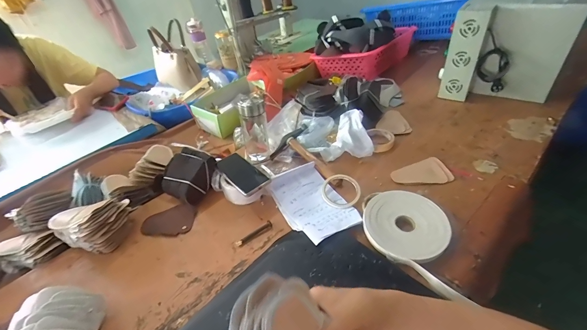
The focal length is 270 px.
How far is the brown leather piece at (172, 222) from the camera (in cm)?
66.6
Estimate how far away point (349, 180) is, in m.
0.65
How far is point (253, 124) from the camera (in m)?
0.72
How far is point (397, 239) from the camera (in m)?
0.54
